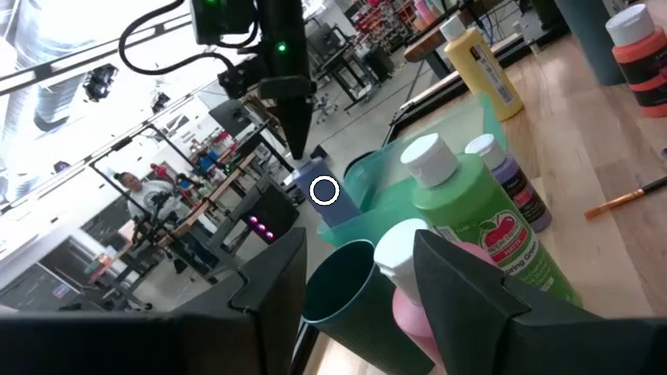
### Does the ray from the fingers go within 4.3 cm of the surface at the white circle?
No.

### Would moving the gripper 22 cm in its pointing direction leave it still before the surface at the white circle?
Yes.

